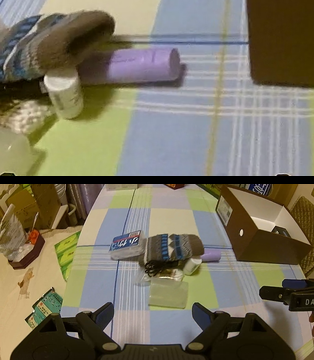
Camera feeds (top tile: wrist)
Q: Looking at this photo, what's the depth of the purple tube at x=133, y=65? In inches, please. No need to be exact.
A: 13 in
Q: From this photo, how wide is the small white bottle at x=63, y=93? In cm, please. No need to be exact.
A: 3 cm
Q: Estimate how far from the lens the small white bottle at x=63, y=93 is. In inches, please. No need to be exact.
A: 12 in
